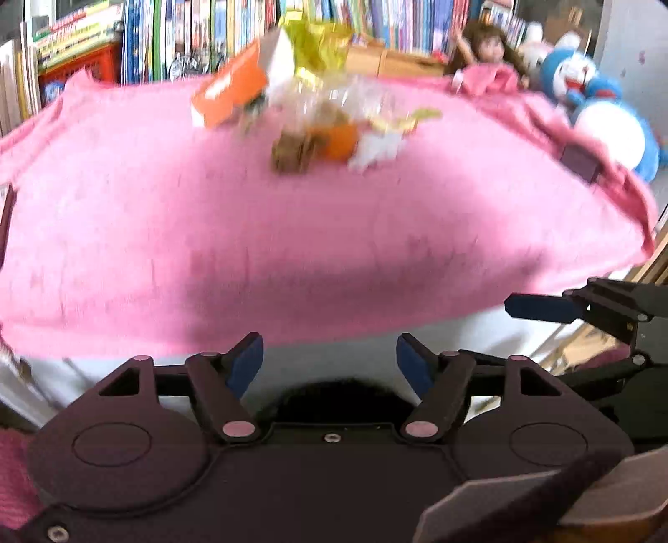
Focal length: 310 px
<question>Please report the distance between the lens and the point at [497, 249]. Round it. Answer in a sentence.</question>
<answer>It's 22 cm away.</answer>
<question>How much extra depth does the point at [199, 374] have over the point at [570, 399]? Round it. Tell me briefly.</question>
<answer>Close to 2 cm.</answer>
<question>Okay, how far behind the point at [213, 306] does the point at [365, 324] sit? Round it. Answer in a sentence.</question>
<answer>The gap is 4 cm.</answer>
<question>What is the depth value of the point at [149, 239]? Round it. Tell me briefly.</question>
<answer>18 cm or so.</answer>
